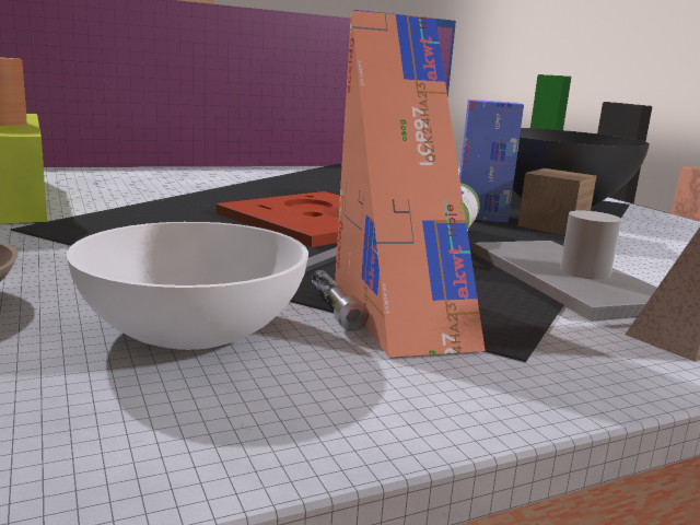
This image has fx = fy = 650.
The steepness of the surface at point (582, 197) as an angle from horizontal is 89 degrees.
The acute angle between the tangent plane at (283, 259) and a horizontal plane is 70 degrees.
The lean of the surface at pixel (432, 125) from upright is 33 degrees.
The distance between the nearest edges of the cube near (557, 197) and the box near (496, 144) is 13mm.
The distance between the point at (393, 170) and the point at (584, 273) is 187mm.
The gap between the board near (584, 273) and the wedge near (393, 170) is 89mm.
